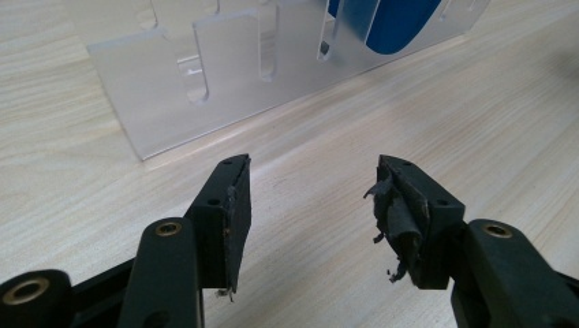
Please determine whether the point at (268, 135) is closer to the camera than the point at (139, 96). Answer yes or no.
no
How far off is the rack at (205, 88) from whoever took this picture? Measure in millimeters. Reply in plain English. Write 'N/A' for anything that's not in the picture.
Relative to the camera, the rack at (205, 88) sits at a depth of 140 millimeters.
